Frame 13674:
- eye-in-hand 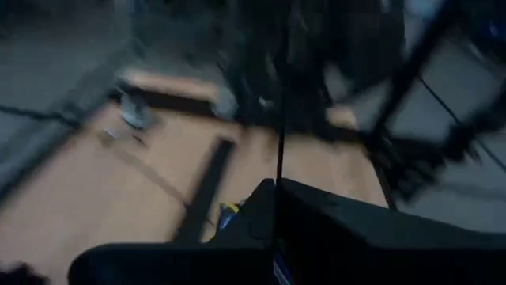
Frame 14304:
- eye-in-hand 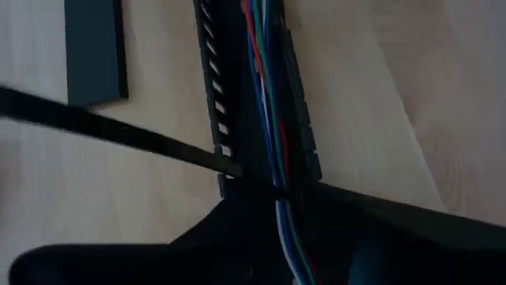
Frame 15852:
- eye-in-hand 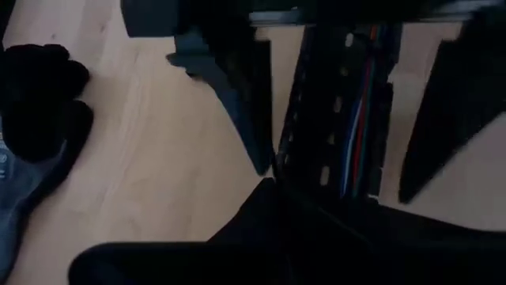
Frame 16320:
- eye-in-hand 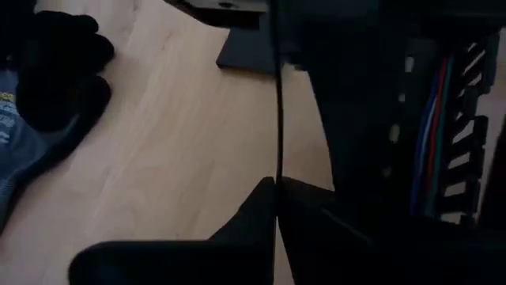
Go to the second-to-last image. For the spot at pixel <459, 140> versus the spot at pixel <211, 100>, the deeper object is the spot at pixel <211, 100>.
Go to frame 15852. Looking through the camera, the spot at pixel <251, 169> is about 18.4 centimetres away.
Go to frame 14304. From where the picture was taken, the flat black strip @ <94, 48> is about 21.2 centimetres away.
